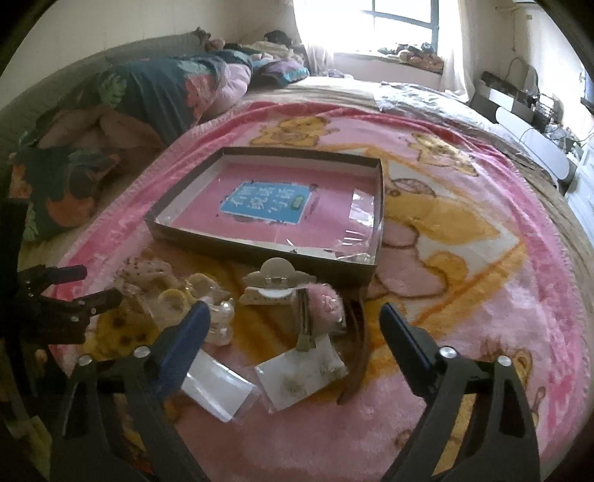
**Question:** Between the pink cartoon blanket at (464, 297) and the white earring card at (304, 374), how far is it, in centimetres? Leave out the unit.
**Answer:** 19.4

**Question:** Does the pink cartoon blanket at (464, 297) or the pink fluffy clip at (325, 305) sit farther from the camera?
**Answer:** pink cartoon blanket

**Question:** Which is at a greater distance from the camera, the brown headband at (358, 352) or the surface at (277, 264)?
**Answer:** surface at (277, 264)

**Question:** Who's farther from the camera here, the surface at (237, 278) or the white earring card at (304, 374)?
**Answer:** surface at (237, 278)

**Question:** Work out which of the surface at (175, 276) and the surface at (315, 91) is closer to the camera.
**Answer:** surface at (175, 276)

